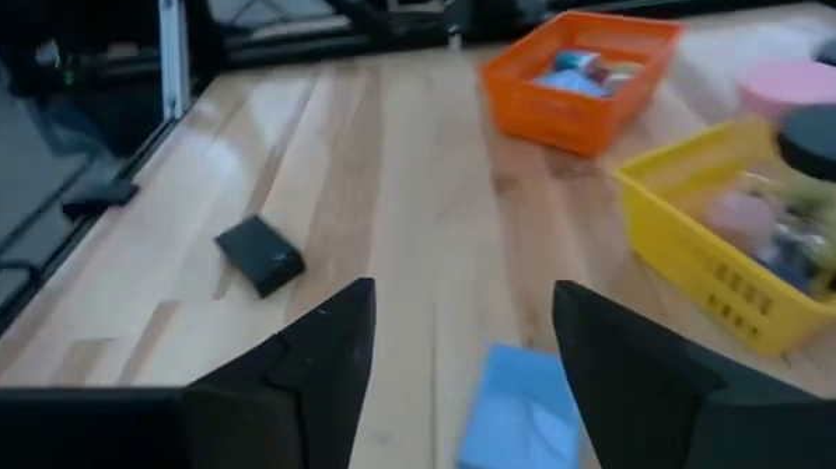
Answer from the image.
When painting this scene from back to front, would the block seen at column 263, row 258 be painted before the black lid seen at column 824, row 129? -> yes
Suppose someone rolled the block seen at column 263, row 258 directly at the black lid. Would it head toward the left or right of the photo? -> right
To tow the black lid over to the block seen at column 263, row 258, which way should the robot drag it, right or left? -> left
